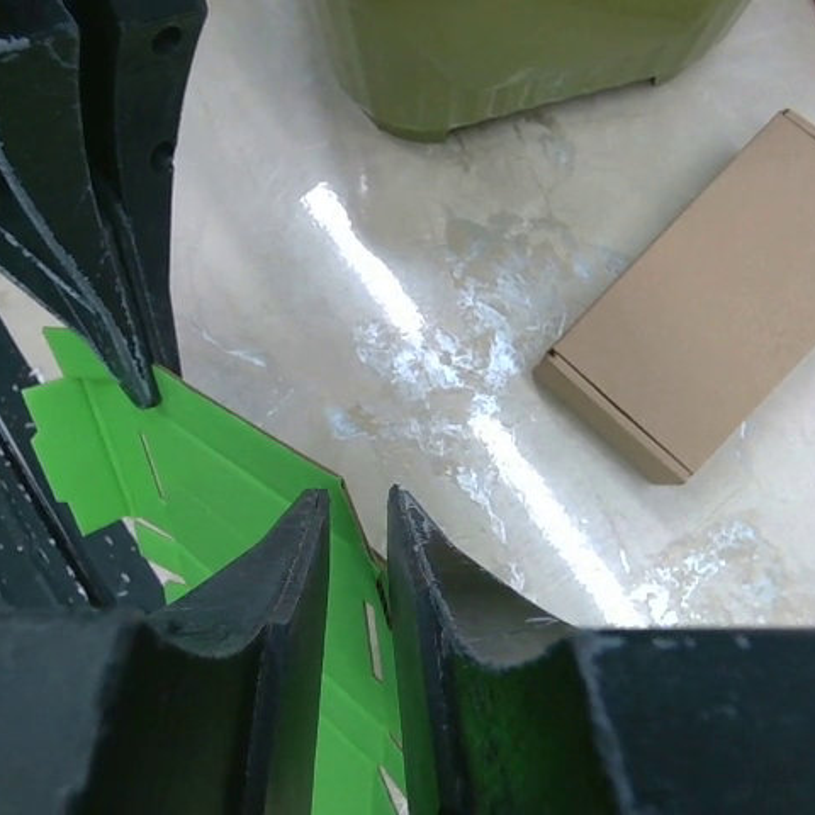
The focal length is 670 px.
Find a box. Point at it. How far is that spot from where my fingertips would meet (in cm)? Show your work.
Where the fingertips would meet: at (355, 498), depth ≈ 14.9 cm
Box: at (671, 360), depth ≈ 32.7 cm
Ahead = object depth − fingertip depth = 32.7 − 14.9 = 17.8 cm
Right of the fingertips ≈ 15.4 cm
Down from the fingertips ≈ -4.6 cm
Straight-line distance = √(ahead² + right² + down²) = √(17.8² + 15.4² + (-4.6)²) = 24.0 cm
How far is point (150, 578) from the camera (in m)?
0.392
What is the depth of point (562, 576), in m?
0.369
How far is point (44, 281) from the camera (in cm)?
19.8
